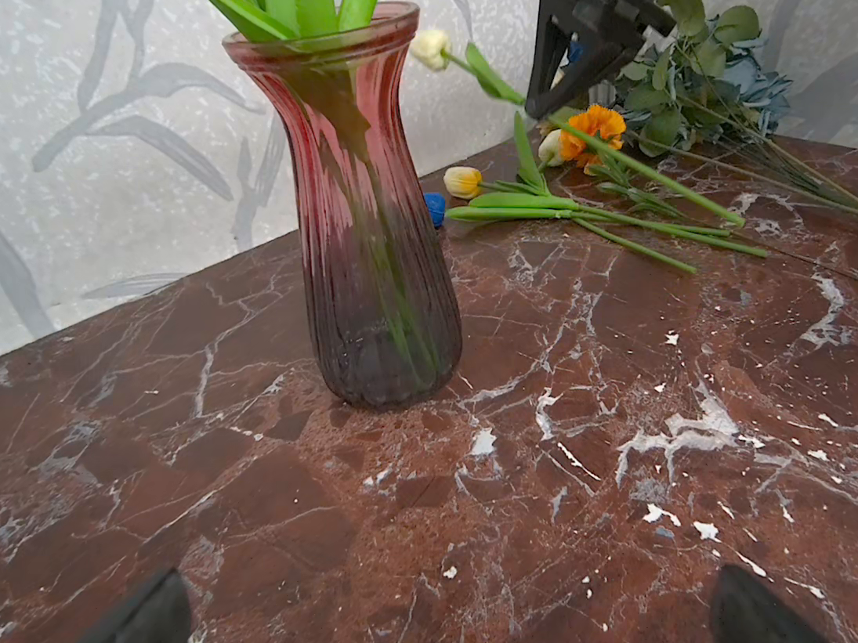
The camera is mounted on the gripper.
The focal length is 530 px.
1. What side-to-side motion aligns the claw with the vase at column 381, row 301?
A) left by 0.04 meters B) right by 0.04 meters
A
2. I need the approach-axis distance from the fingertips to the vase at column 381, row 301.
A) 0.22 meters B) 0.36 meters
A
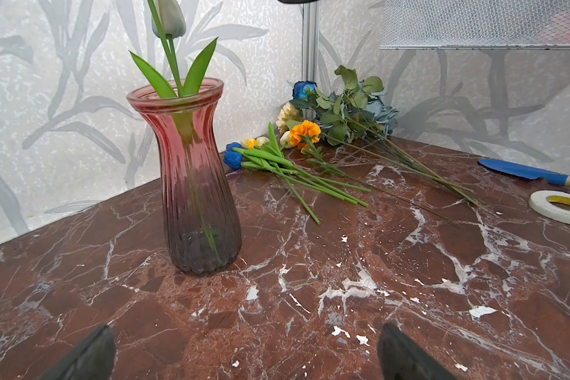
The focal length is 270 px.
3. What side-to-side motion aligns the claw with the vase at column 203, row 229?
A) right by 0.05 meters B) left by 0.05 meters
B
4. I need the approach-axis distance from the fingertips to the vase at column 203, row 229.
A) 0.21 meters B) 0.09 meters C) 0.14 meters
A
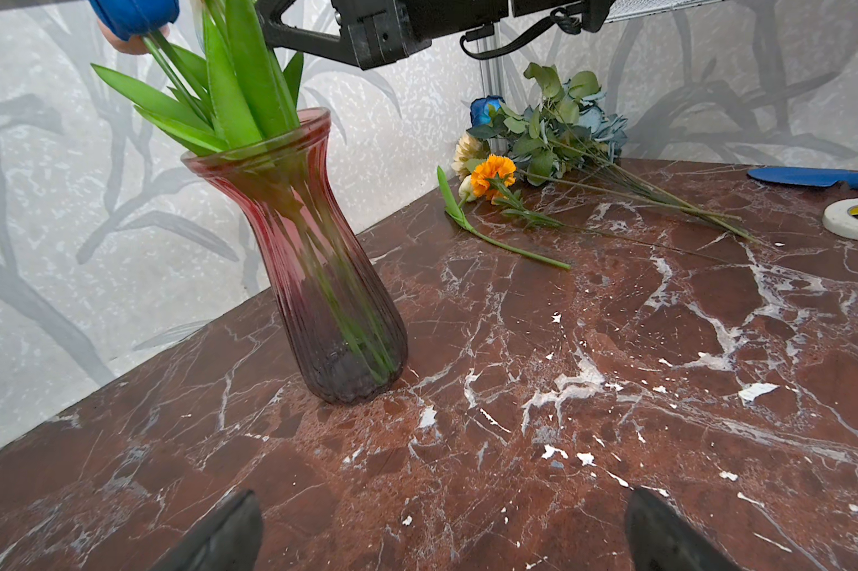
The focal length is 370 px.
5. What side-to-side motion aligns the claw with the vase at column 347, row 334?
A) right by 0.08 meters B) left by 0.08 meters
B
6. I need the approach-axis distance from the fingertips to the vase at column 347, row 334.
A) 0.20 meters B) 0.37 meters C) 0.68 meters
A
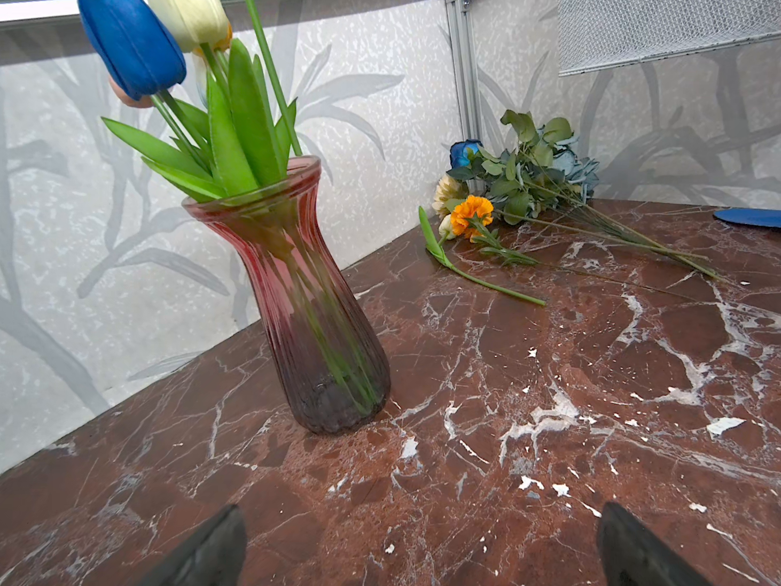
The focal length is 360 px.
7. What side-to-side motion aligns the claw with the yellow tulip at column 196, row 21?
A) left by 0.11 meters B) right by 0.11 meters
A
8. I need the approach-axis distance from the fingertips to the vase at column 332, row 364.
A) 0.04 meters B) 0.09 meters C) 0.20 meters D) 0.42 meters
C
